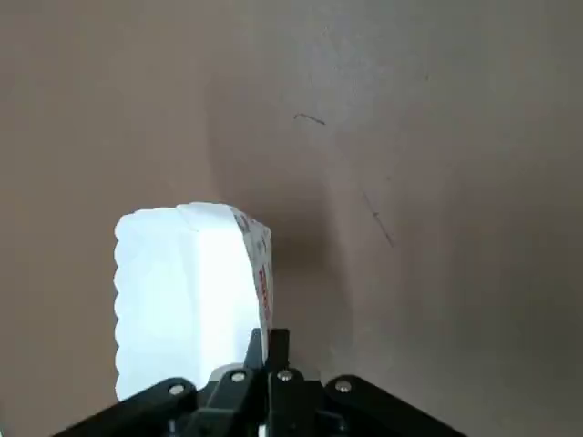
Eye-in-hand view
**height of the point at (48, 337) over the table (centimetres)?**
0.0

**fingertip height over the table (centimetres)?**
8.9

